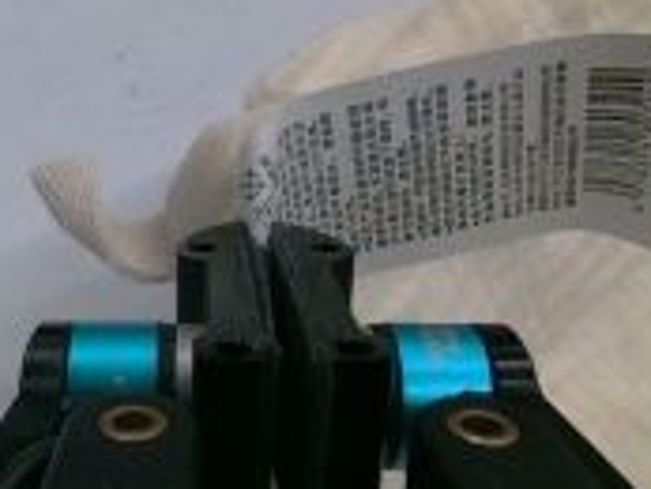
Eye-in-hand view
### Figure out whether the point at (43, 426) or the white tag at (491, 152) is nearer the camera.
The point at (43, 426).

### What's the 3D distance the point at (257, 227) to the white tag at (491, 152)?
About 0.046 metres.

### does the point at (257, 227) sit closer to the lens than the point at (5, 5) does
Yes.

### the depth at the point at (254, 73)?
About 0.213 metres.

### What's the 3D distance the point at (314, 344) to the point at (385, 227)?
About 0.068 metres.

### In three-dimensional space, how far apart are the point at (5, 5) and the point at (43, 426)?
About 0.164 metres.

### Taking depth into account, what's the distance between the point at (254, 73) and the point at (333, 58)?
About 0.051 metres.

